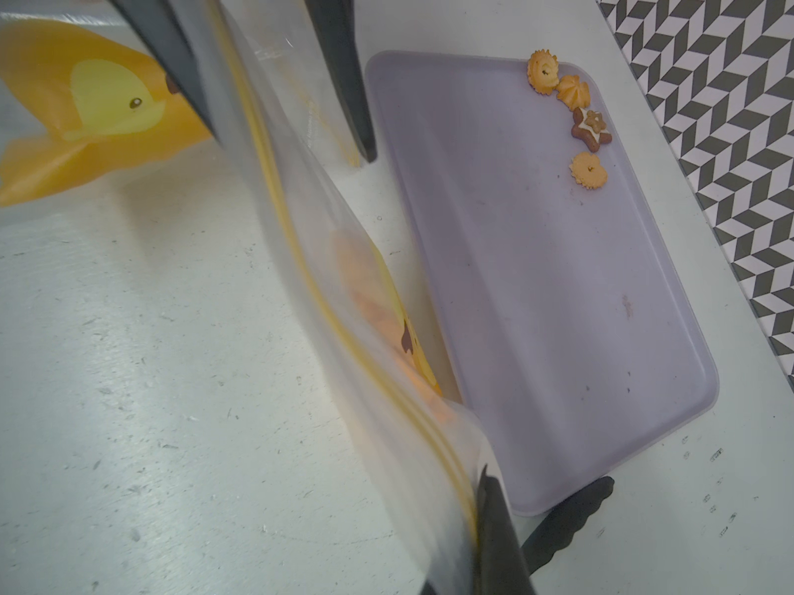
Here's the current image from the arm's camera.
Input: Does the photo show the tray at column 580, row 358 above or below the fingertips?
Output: above
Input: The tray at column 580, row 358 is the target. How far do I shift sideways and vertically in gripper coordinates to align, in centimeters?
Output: right by 12.4 centimeters / down by 9.5 centimeters
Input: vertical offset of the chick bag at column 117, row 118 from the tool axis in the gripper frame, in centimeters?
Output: up by 9.2 centimeters
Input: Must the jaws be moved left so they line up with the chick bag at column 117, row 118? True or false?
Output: true
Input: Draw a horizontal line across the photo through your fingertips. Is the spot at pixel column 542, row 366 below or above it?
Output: above
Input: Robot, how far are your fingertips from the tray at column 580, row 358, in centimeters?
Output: 25.5 centimeters
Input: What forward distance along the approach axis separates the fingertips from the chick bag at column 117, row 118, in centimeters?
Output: 13.4 centimeters
